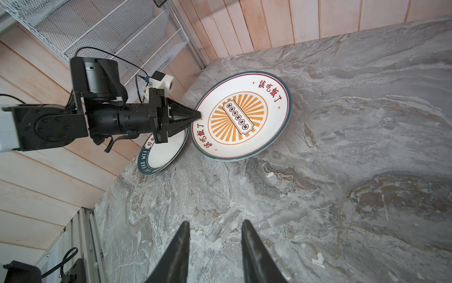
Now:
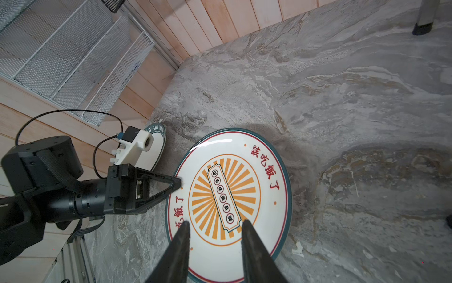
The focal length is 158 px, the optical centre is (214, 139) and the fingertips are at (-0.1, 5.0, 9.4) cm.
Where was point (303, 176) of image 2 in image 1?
[330, 191]
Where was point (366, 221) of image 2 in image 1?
[395, 245]
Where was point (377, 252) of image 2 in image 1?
[403, 276]
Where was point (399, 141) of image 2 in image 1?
[436, 173]
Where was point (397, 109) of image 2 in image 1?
[437, 142]
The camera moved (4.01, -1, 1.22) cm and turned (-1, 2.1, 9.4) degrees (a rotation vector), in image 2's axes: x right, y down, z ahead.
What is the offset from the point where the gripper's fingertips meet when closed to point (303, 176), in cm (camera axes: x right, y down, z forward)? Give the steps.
Match in image 1: (330, 191)
Lens distortion: small
Without the rotation = (330, 191) rotated by (1, -2.1, -9.4) degrees = (327, 168)
Shift in x = 327 - 303 = 24 px
Pixels from centre = 327 - 214 = 113 px
Depth = (focal length * move right - pixels from centre * move ahead) / shift = (158 * 4.01 - 113 * 1.22) / 24 = (633.58 - 137.86) / 24 = 495.72 / 24 = 20.7 cm
Right of the camera ≈ 11.7 cm
Down from the camera ≈ 4.7 cm
Offset = (right, down, depth) - fingertips = (11.7, 4.7, 20.7) - (-0.1, 5.0, 9.4) = (11.8, -0.3, 11.3) cm
Would the fingertips close on that exact spot? no
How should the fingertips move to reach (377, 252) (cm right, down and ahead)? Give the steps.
Match in image 1: (403, 276)
Lens distortion: small
Without the rotation = (403, 276) rotated by (1, -2.1, -9.4) degrees = (405, 235)
Shift in x = 405 - 377 = 28 px
Pixels from centre = 405 - 214 = 191 px
Depth = (focal length * move right - pixels from centre * move ahead) / shift = (158 * 4.01 - 191 * 1.22) / 28 = (633.58 - 233.02) / 28 = 400.56 / 28 = 14.3 cm
Right of the camera ≈ 14.8 cm
Down from the camera ≈ 9.6 cm
Offset = (right, down, depth) - fingertips = (14.8, 9.6, 14.3) - (-0.1, 5.0, 9.4) = (14.9, 4.6, 4.9) cm
Would the fingertips close on that exact spot? no
